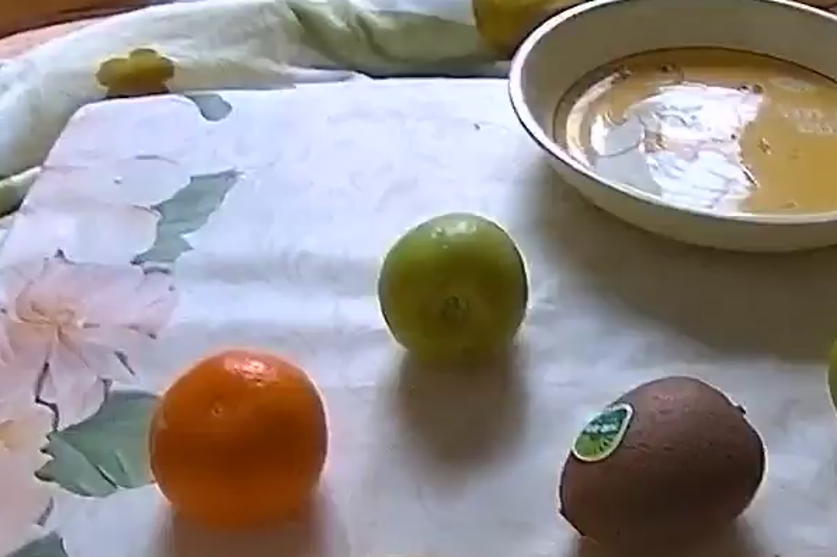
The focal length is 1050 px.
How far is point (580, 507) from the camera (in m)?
0.299
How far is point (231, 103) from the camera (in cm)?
49.6
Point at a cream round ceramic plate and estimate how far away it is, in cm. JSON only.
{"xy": [580, 51], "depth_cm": 48.3}
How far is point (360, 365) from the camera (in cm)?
37.1
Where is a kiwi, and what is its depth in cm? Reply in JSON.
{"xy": [666, 462], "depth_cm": 29.3}
